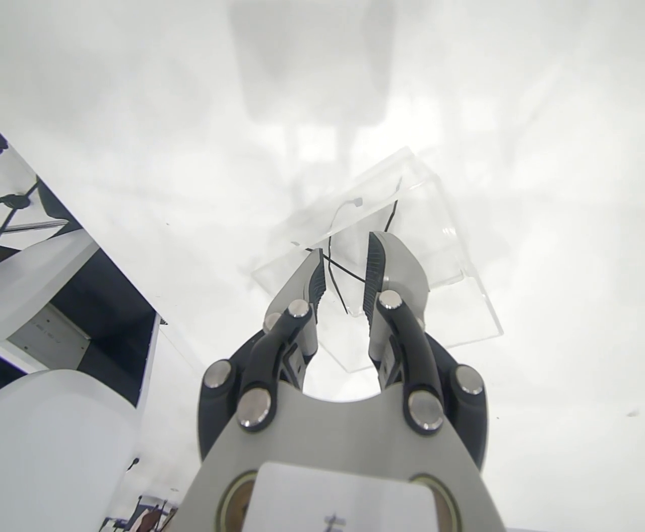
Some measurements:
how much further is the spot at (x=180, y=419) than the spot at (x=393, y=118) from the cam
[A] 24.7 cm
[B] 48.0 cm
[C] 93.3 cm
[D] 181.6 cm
[D] 181.6 cm
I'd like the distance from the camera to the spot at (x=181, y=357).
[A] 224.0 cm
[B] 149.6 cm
[B] 149.6 cm
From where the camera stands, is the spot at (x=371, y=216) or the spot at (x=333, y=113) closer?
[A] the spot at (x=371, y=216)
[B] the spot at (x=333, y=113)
[B] the spot at (x=333, y=113)
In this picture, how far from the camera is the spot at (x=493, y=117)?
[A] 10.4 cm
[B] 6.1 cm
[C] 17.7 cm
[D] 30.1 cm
[A] 10.4 cm
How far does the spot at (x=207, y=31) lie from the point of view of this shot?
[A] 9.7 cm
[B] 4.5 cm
[A] 9.7 cm
